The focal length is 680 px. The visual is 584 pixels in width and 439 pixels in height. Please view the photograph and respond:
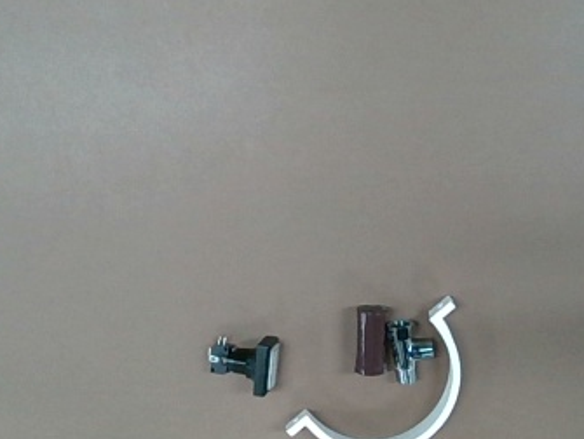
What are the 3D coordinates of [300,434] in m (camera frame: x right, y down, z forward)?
(0.009, 0.210, 0.648)

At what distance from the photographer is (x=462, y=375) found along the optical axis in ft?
2.07

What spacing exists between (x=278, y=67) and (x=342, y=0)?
80mm

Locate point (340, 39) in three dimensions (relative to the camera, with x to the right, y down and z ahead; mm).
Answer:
(44, -159, 605)

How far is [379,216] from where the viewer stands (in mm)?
620

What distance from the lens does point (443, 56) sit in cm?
60.1

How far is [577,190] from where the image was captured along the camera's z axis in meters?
0.61

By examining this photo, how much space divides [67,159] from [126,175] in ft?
0.19

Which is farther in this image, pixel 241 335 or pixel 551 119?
pixel 241 335

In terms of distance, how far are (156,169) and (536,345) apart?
1.283 feet

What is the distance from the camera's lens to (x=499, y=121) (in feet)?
1.98

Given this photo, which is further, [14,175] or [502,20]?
[14,175]

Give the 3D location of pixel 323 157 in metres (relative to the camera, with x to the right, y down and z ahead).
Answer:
(0.029, -0.055, 0.618)

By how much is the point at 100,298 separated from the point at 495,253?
14.74 inches

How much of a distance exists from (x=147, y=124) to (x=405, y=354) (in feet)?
1.04

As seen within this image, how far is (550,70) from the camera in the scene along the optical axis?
1.955 feet

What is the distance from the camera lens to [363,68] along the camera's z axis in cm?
60.7

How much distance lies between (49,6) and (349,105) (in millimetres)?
282

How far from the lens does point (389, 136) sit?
24.08 inches

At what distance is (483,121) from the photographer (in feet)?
1.98
